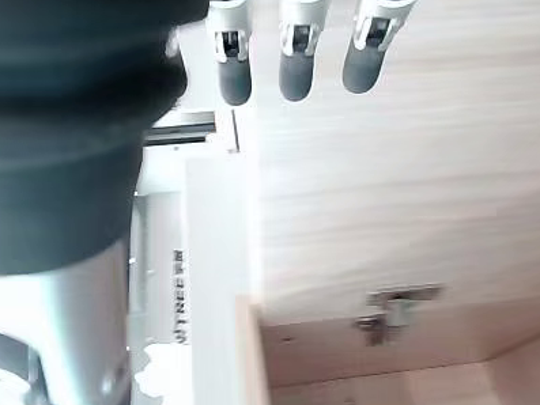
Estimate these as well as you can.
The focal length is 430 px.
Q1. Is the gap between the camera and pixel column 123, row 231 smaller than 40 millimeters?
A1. no

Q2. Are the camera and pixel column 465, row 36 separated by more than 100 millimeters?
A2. yes

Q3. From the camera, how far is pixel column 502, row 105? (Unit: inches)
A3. Around 10.8 inches.

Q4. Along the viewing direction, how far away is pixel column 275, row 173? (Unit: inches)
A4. 11.1 inches from the camera.

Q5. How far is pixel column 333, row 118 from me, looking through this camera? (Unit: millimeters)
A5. Estimated at 258 millimeters.

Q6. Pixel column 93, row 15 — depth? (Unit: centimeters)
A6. Close to 5.4 centimeters.

